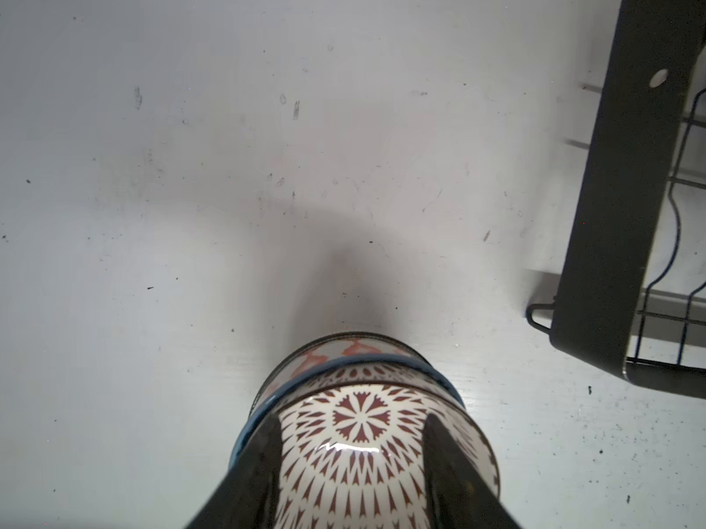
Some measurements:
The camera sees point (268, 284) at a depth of 8.1 in.
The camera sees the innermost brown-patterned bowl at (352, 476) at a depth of 6.9 in.
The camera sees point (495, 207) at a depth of 8.6 in.
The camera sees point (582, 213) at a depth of 7.5 in.
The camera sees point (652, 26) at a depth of 6.5 in.
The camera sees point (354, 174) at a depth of 8.0 in.
